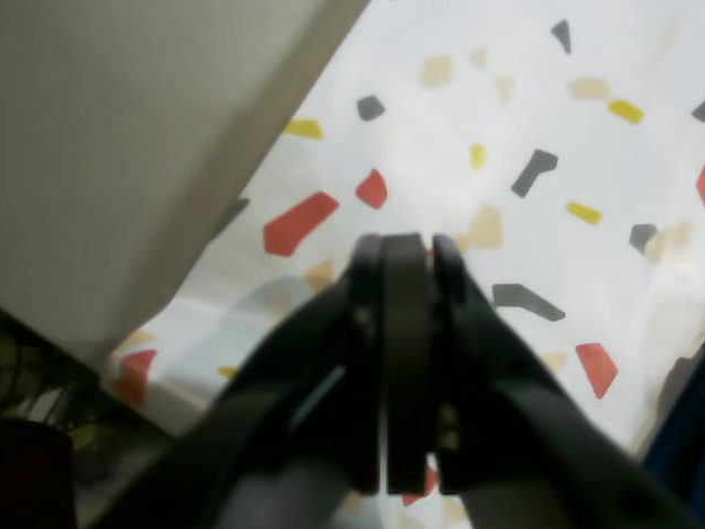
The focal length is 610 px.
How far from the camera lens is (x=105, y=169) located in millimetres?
182

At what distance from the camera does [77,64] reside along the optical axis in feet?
0.62

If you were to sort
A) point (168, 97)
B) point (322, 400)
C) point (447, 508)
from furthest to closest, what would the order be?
point (168, 97) → point (447, 508) → point (322, 400)

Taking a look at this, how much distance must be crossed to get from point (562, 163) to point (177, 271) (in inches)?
4.37

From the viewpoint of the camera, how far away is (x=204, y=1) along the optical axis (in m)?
0.19

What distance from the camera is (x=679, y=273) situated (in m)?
0.16

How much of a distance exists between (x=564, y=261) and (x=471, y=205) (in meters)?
0.03

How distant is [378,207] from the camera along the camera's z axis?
0.16 meters

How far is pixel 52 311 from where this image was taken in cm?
17.8

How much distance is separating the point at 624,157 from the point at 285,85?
97 millimetres

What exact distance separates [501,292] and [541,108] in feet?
0.17

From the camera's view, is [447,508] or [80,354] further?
[80,354]

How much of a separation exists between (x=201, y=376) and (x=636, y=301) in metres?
0.11

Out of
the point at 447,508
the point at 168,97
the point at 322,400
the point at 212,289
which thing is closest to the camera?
the point at 322,400

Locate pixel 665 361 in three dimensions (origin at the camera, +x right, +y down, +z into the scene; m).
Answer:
(0.083, 0.026, 0.153)

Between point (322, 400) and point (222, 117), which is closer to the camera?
point (322, 400)

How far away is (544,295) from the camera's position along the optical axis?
0.16 metres

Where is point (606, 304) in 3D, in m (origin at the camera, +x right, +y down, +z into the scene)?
(0.068, 0.011, 0.157)

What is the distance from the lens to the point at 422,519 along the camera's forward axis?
138 mm

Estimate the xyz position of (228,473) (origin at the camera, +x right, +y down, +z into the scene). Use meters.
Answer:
(-0.014, 0.023, 0.066)

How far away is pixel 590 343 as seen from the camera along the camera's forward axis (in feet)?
0.51

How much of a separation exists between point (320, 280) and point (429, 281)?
0.06 m

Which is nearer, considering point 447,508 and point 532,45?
point 447,508
